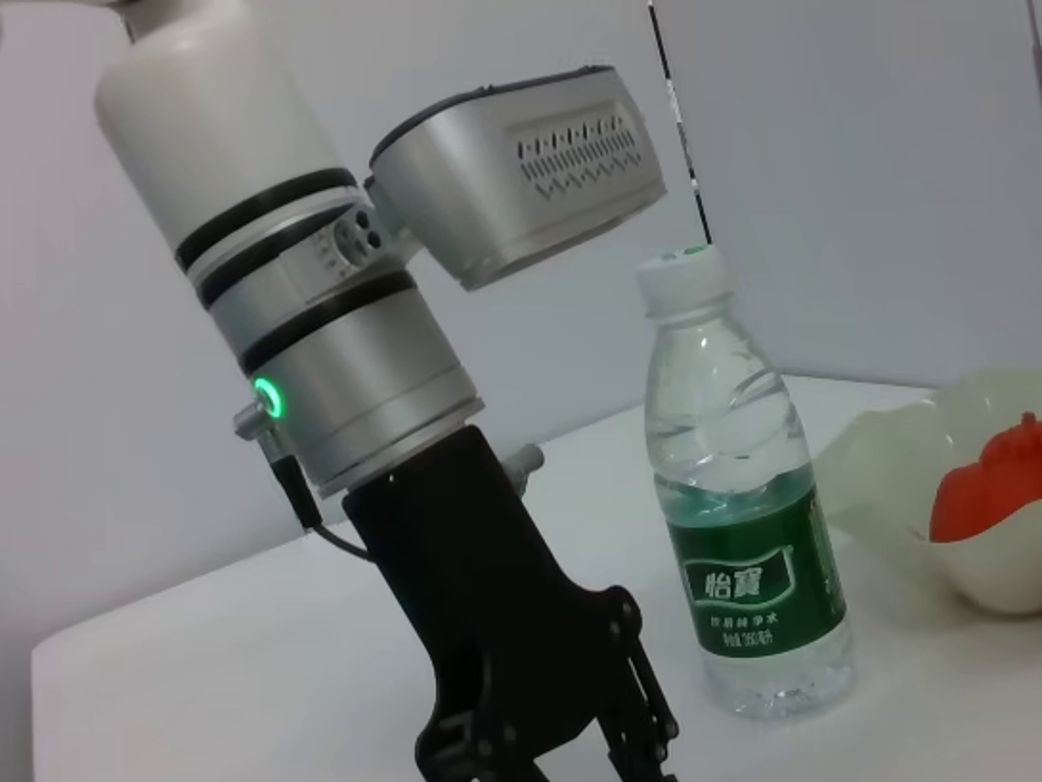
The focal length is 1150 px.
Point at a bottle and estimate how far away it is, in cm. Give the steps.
Location: (737, 513)
Edges: (678, 254), (792, 716)
Size in pixels = sqrt((792 - 678)^2 + (716 - 254)^2) = 476 px
True size ≈ 17.7 cm
Depth = focal length * true size / size in pixels = 1150 * 17.7 / 476 = 42.8 cm
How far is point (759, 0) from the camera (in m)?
0.831
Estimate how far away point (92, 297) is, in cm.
81.7
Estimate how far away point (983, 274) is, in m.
0.734
